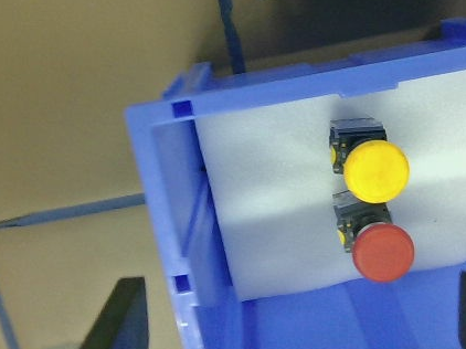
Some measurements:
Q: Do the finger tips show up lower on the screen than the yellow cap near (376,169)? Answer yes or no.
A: yes
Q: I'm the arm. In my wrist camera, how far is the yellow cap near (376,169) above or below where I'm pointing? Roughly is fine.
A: up: 2 millimetres
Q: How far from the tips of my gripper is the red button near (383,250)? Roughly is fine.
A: 165 millimetres
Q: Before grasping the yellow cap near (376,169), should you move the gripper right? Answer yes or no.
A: yes
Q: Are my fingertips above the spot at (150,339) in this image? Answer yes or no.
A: yes
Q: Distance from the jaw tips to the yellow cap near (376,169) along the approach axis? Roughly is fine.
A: 139 millimetres
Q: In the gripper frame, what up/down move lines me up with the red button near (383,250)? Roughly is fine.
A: down: 49 millimetres
